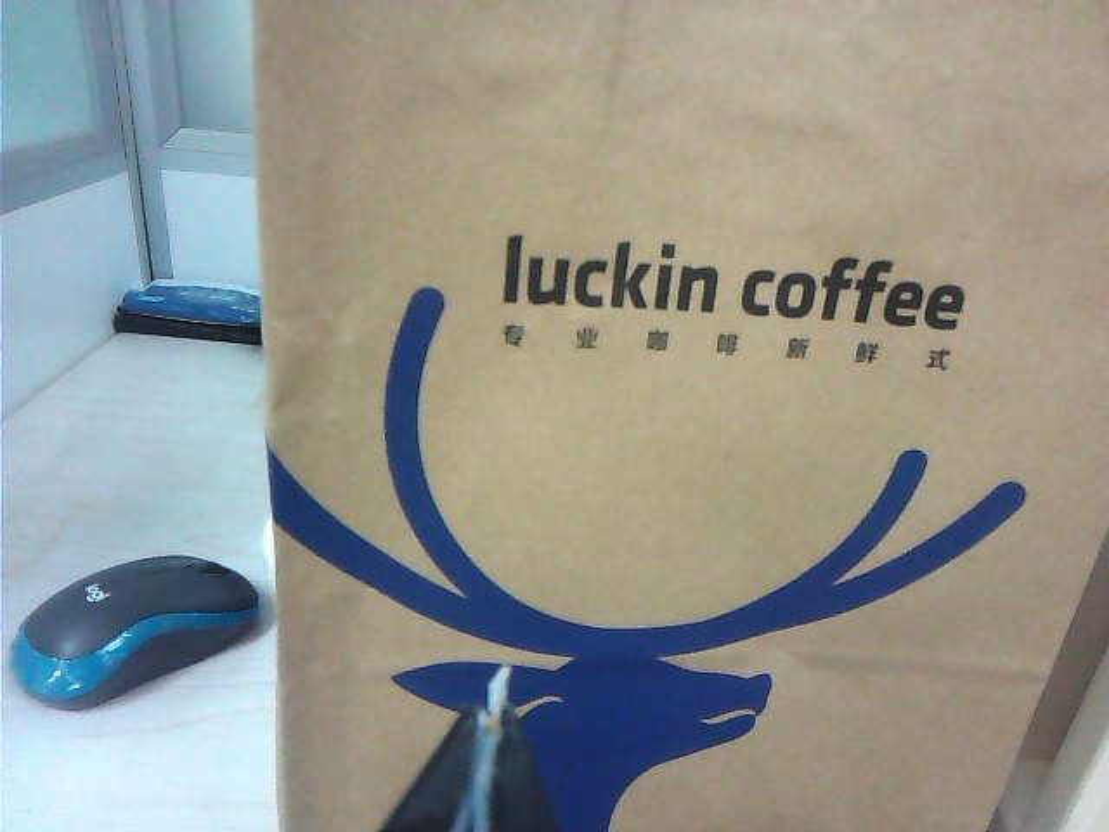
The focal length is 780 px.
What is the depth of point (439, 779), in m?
0.082
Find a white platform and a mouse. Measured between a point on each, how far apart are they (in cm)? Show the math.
White platform: at (136, 458), depth ≈ 48.6 cm
Mouse: at (132, 623), depth ≈ 31.7 cm
Difference in the image plane ≈ 10.8 cm
Depth difference = 48.6 - 31.7 = 16.9 cm
Total distance = √(difference in the image plane² + depth difference²) = √(10.8² + 16.9²) = 20.1 cm
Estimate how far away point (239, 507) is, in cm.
45.0
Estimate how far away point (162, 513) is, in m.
0.436
